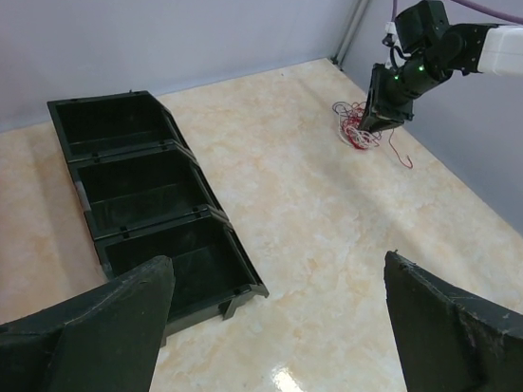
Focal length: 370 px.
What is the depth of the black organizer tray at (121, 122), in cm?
57.1
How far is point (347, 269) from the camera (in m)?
0.574
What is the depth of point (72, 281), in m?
0.456
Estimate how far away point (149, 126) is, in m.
0.614
